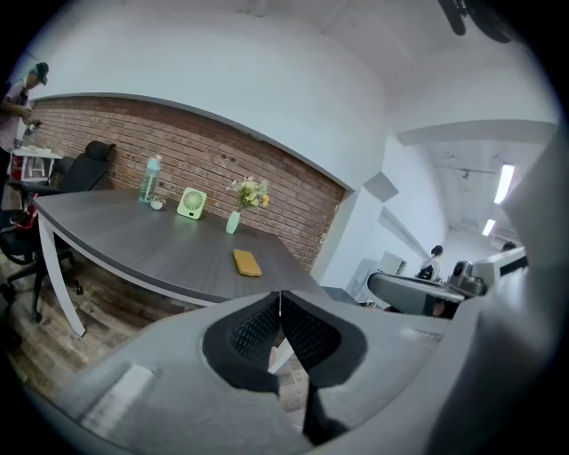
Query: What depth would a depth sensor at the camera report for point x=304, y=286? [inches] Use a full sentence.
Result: In this image, the depth of point x=304, y=286 is roughly 19.1 in.
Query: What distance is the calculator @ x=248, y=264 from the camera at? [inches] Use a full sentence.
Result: The calculator @ x=248, y=264 has a depth from the camera of 17.6 in.
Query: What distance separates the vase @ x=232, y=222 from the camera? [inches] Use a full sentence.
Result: The estimated depth of the vase @ x=232, y=222 from the camera is 27.9 in.
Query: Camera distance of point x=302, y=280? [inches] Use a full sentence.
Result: The scene depth at point x=302, y=280 is 20.8 in.
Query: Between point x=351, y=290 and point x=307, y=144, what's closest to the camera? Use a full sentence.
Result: When point x=351, y=290 and point x=307, y=144 are compared by distance to the camera, the closer is point x=307, y=144.
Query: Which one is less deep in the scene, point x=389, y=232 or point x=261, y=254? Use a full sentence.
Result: Of the two, point x=389, y=232 and point x=261, y=254, the one nearest the camera is point x=261, y=254.
